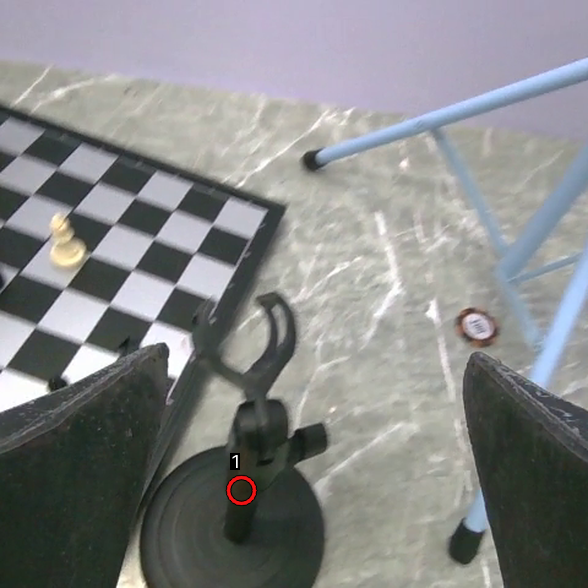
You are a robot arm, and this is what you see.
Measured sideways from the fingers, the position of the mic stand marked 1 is 3.7 centimeters left.
